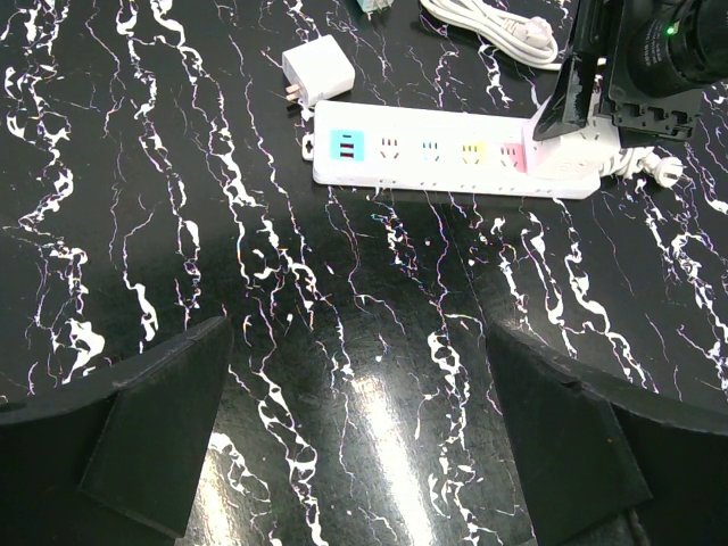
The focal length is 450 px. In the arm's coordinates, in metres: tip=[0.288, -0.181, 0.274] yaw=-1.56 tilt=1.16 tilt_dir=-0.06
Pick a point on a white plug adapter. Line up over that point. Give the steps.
White plug adapter: at (316, 68)
Where the gripper would land: (315, 380)
Gap right in the picture ≈ -0.014 m
Gap up in the picture ≈ 0.302 m
Picture right, in the arm's axes = (cos(yaw), sin(yaw)) = (cos(-1.56), sin(-1.56)) = (0.011, -1.000)
Picture up, in the arm's axes = (-sin(yaw), cos(yaw)) = (1.000, 0.011)
Move = gap right × picture right + gap up × picture up = -0.014 × (0.011, -1.000) + 0.302 × (1.000, 0.011) = (0.302, 0.017) m
New position = tip + move = (0.288, -0.181) + (0.302, 0.017) = (0.590, -0.164) m
Distance to move = √(0.302² + 0.017²) = 0.302 m
Already lined up (within 0.02 m)? 0.302 ≥ 0.02, so no
